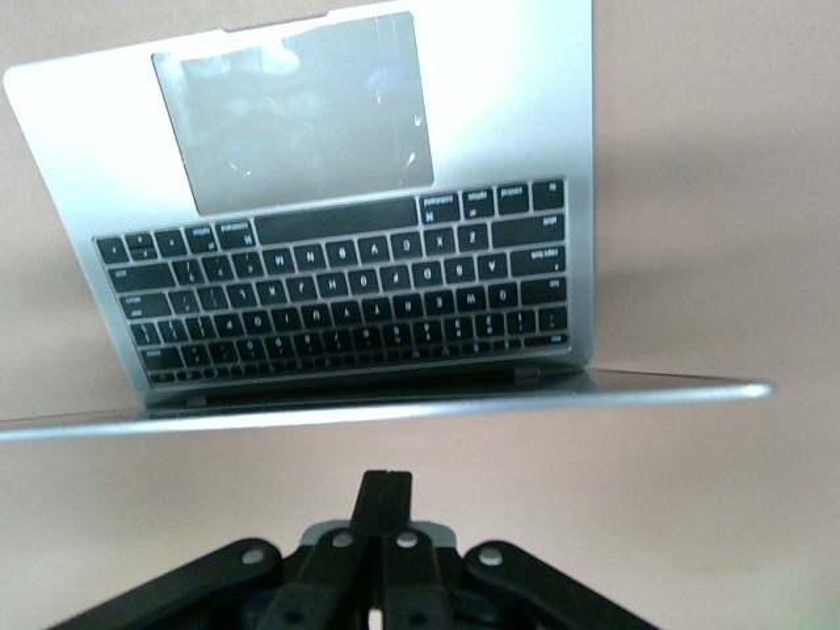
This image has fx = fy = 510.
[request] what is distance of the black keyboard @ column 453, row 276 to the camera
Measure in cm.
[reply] 29.6 cm
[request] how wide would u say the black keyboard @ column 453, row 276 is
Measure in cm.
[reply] 10.2 cm
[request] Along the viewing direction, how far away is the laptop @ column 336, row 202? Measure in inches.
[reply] 11.1 in
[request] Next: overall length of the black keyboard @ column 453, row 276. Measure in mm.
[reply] 271 mm
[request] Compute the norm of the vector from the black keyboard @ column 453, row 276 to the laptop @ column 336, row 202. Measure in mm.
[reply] 78 mm
